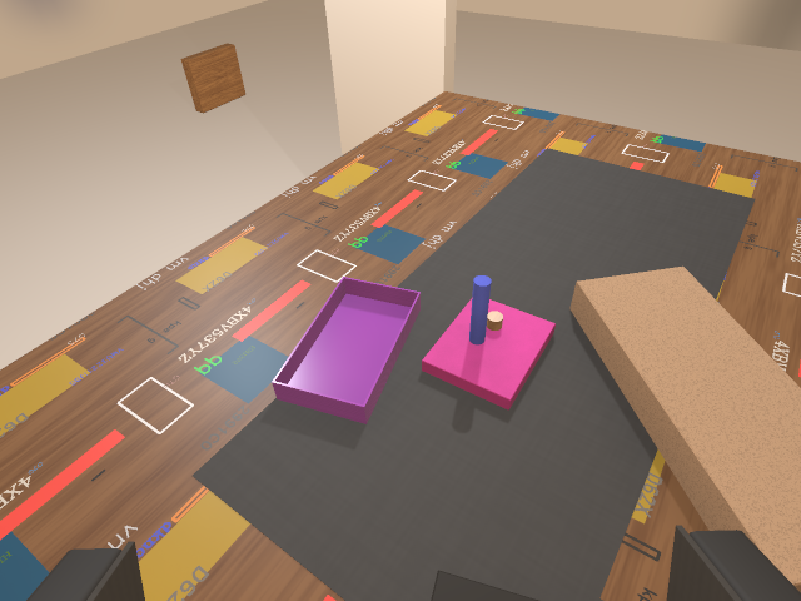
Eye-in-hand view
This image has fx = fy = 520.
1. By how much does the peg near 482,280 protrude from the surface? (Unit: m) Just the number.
0.06
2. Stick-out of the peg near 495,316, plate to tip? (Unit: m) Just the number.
0.01
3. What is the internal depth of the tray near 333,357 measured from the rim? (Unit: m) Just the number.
0.02
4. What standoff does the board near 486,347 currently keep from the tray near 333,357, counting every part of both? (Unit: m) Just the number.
0.02
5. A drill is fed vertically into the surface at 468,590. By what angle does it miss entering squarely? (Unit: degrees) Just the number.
0
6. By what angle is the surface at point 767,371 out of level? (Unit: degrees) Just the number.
0
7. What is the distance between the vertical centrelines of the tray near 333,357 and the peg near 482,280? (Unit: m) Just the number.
0.10
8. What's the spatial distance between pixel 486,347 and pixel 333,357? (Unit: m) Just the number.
0.12
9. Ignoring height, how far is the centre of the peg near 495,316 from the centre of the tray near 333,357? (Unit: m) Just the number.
0.11
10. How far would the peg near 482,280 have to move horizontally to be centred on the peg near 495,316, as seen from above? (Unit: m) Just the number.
0.02
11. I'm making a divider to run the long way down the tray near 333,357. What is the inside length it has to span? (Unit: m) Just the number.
0.12
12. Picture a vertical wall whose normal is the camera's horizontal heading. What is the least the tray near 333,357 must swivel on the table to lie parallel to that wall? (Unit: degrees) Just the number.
71
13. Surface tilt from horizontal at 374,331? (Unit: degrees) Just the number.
0
